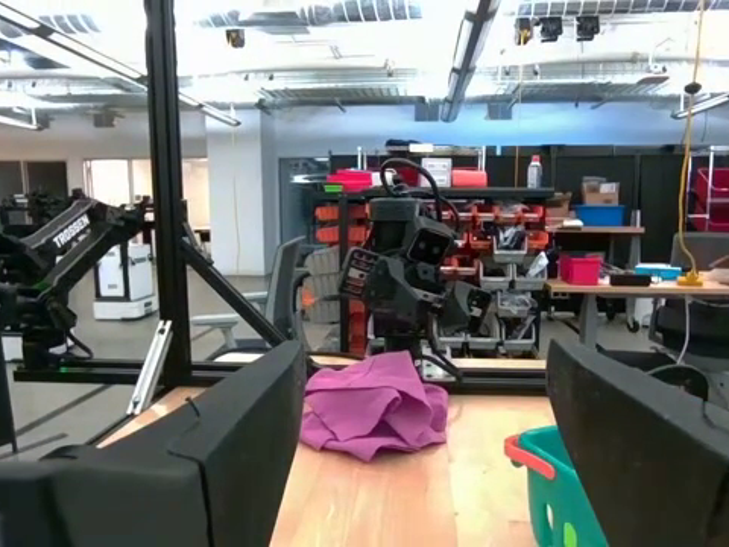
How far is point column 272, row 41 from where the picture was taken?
approximately 15.6 ft
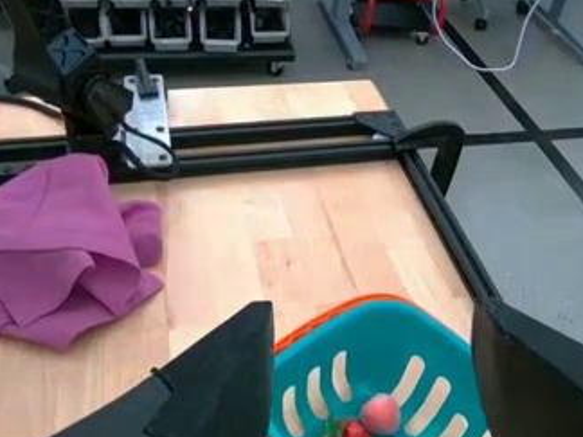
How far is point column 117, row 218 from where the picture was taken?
approximately 1.8 ft
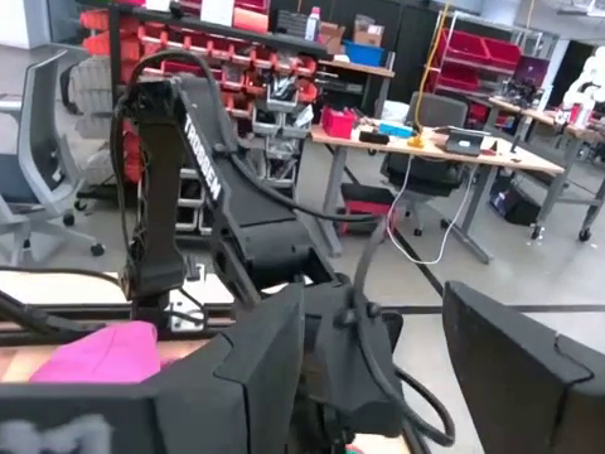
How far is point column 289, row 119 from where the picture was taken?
approximately 7.2 ft
